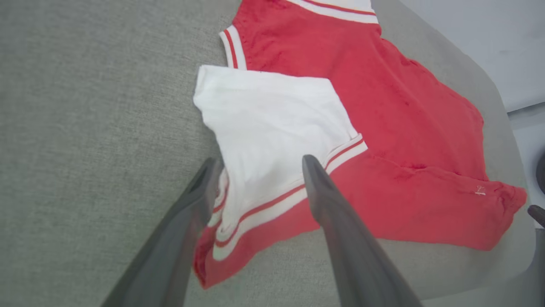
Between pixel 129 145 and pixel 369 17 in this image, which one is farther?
pixel 369 17

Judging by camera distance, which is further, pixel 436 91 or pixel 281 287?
pixel 436 91

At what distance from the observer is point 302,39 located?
0.206 metres

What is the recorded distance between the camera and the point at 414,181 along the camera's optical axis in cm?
23.1

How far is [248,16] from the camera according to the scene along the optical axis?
18.9 centimetres

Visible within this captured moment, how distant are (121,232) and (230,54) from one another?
0.149 meters

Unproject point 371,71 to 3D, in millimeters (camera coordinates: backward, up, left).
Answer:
(-244, 86, -117)

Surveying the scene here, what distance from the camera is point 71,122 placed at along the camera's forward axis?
125 millimetres

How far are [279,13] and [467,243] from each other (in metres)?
0.372

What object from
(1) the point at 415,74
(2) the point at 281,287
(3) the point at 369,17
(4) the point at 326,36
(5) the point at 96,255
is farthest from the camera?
(1) the point at 415,74

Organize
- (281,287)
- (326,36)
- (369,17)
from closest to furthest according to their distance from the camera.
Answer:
(281,287) < (326,36) < (369,17)

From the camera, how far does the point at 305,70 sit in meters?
0.196

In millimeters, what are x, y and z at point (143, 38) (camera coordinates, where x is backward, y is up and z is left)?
(-153, 79, 95)

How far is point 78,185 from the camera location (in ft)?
0.397

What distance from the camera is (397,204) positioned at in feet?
0.707

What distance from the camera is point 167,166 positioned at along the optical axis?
0.143 meters

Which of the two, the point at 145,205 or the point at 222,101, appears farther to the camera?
the point at 222,101

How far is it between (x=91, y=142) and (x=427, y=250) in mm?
346

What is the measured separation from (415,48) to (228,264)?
390mm

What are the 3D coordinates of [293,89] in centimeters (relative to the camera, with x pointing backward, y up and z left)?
(-18.1, 4.8, -1.9)

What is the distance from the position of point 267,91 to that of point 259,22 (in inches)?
2.70

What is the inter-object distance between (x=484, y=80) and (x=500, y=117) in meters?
0.090

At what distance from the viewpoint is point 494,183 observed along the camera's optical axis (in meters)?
0.280
